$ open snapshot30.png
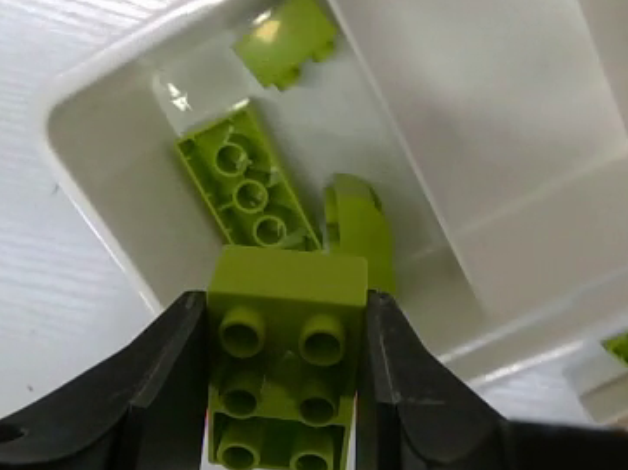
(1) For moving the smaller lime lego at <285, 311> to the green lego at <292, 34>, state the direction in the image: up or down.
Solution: up
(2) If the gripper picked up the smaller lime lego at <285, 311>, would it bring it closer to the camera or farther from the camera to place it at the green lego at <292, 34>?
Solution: farther
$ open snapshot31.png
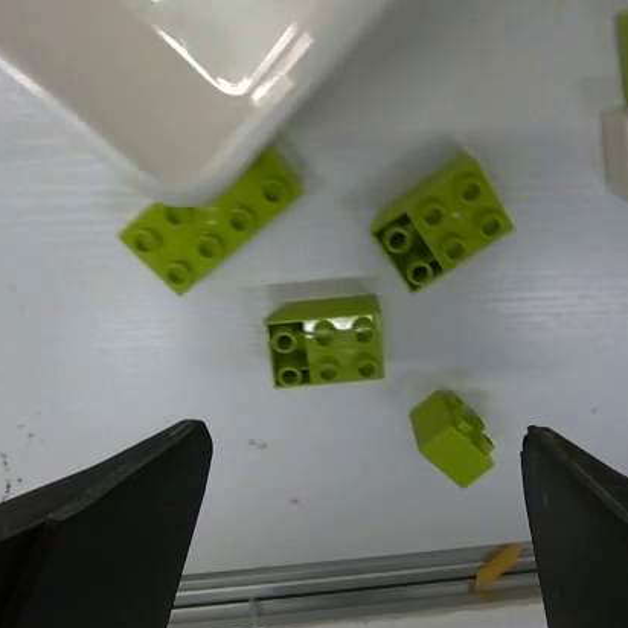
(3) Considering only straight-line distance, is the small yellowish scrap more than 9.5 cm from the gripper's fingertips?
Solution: yes
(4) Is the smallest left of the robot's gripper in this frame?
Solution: no
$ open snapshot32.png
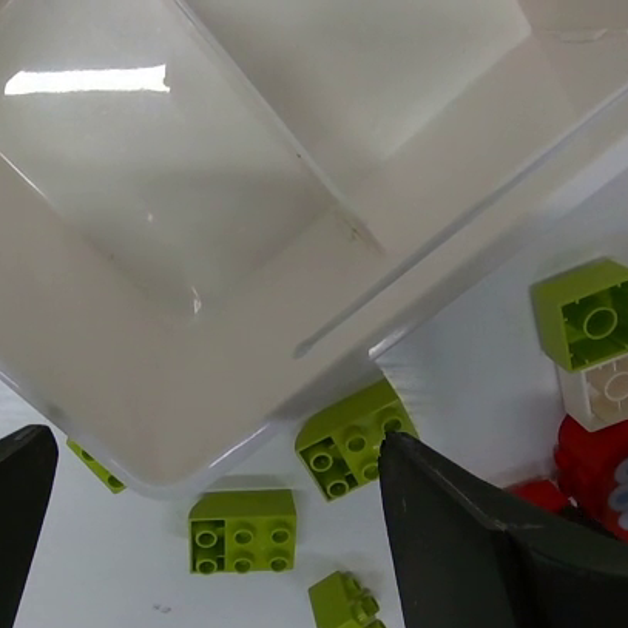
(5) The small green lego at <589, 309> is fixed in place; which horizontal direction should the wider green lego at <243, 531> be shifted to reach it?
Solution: right
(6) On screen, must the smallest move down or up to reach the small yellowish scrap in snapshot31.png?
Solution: down
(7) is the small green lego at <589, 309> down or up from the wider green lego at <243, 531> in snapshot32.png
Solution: up
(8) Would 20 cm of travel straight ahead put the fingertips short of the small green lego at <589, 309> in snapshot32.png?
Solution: no
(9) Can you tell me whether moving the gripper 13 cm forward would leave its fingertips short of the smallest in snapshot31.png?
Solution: no
